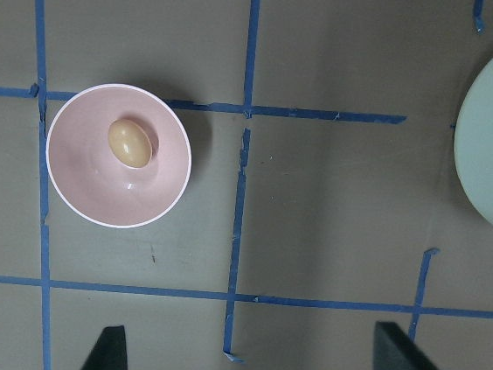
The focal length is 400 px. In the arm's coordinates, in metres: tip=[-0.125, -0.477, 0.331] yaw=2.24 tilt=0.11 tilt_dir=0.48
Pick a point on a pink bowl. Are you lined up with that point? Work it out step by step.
Pink bowl: at (111, 193)
Spot straight below the gripper: (231, 178)
Gap right in the image ≈ -0.142 m
Gap up in the image ≈ -0.013 m
Image right, in the arm's axes = (cos(yaw), sin(yaw)) = (cos(2.24), sin(2.24)) = (-0.620, 0.784)
Image up, in the arm's axes = (-sin(yaw), cos(yaw)) = (-0.784, -0.620)
Move = gap right × image right + gap up × image up = -0.142 × (-0.620, 0.784) + (-0.013) × (-0.784, -0.620) = (0.098, -0.103) m
Goal = tip + move = (-0.125, -0.477) + (0.098, -0.103) = (-0.027, -0.580) m
Length of the move = √(0.098² + (-0.103)²) = 0.142 m
Lined up (within 0.02 m)? 0.142 ≥ 0.02, so no
